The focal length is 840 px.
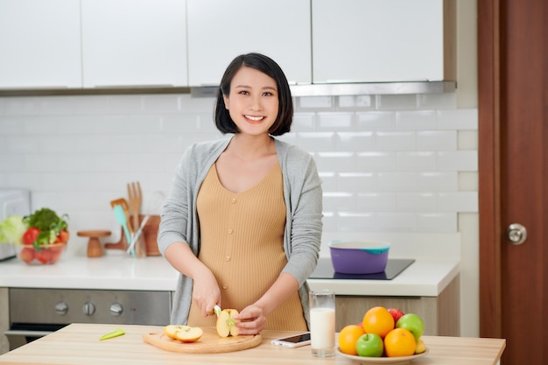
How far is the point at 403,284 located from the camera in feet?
9.84

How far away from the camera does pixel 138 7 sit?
348 centimetres

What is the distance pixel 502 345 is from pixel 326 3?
1707 mm

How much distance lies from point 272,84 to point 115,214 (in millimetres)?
1636

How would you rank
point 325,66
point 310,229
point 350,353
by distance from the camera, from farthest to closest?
point 325,66 → point 310,229 → point 350,353

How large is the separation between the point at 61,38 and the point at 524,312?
2297mm

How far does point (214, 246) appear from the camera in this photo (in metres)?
2.49

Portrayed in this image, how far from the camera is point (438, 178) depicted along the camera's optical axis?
3.63 metres

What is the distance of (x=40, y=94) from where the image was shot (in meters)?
3.78

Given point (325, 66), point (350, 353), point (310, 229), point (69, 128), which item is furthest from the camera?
point (69, 128)

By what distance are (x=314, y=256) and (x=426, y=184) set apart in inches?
53.2

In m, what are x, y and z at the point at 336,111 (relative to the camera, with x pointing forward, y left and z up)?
(3.72, -0.28, 0.31)

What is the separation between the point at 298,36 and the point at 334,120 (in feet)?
1.66

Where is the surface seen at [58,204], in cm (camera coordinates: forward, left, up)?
(397, 102, -10)

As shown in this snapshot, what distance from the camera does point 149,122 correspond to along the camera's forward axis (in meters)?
3.87

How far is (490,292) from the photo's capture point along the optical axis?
360cm

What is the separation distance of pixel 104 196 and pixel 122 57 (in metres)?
0.74

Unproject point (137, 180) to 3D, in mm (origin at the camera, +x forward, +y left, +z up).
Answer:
(3895, 631, 8)

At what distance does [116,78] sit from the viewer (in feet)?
11.5

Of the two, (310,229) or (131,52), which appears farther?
(131,52)

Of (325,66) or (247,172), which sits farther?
(325,66)

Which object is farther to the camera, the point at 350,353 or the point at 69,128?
the point at 69,128

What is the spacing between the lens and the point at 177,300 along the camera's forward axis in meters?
2.54
